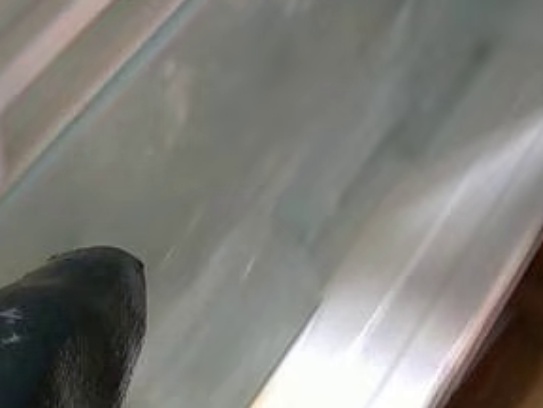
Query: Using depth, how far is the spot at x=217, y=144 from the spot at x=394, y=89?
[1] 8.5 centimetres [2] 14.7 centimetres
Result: [2]
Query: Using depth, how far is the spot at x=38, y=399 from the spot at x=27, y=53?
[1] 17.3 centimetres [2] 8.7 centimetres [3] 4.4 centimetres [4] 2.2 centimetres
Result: [1]
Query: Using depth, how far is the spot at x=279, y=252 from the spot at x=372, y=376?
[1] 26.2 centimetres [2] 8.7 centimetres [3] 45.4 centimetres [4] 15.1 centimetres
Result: [2]
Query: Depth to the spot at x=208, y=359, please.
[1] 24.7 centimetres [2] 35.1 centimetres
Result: [2]
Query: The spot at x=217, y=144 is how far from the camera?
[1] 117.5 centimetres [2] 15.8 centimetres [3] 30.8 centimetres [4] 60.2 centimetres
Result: [3]
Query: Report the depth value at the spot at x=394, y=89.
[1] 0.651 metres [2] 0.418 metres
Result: [2]
